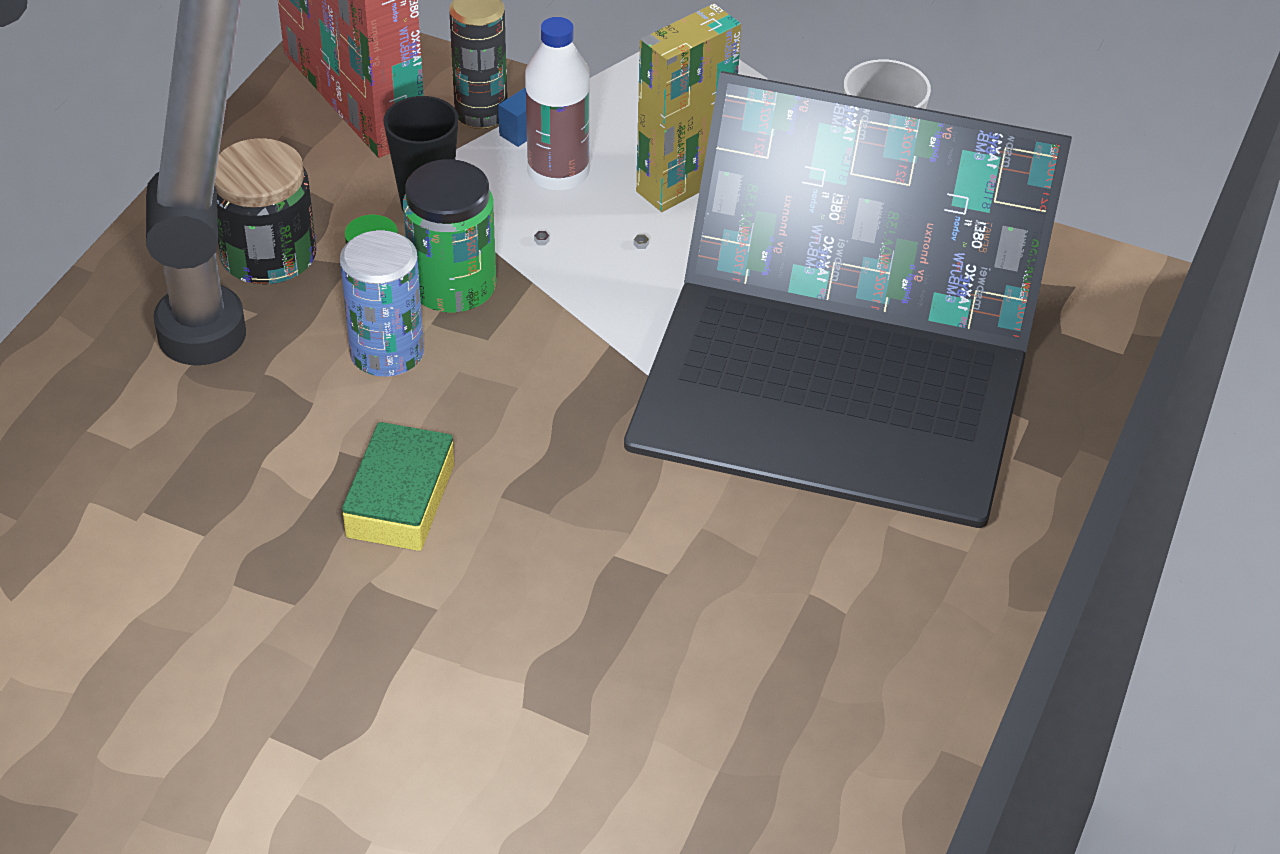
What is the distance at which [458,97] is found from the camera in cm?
219.4

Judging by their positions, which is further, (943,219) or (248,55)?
(248,55)

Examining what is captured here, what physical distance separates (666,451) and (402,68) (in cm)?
49.1

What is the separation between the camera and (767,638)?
1.79 metres

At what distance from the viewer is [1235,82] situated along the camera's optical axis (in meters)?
3.73

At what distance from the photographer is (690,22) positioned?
80.26 inches

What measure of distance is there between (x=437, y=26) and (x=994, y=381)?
6.683 ft

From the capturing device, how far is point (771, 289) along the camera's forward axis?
2.04 metres

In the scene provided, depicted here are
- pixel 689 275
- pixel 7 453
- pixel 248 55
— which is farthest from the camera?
pixel 248 55

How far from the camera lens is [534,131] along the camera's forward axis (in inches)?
83.20

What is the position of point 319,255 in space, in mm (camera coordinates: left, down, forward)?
(300, -161, 2085)

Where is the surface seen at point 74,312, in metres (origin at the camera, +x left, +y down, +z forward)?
(0.515, -0.104, 2.026)

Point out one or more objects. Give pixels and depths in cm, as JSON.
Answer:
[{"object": "sponge", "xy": [398, 486], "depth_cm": 183.9}, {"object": "jar", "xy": [451, 234], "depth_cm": 195.8}]

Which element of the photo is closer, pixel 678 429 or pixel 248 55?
pixel 678 429

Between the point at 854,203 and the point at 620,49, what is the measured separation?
1820 mm

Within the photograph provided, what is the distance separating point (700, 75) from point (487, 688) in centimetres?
63.2

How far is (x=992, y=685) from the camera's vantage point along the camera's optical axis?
1758mm

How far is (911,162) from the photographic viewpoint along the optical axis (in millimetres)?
1983
